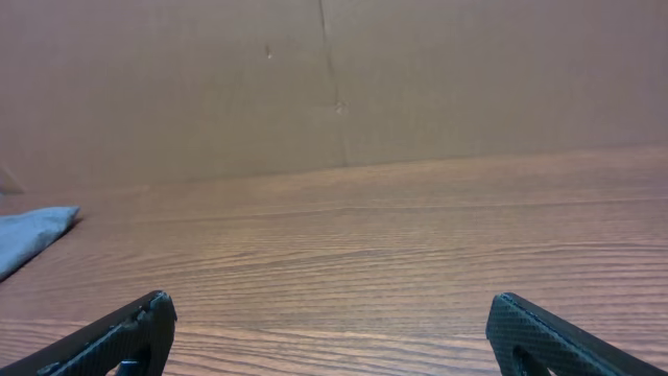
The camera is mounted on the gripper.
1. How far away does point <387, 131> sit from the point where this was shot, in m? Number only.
0.603
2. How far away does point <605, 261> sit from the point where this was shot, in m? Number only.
0.335
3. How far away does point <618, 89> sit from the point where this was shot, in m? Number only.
0.507
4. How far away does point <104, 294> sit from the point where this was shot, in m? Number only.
0.421
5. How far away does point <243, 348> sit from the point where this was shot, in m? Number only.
0.313
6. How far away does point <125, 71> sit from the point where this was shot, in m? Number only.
0.627
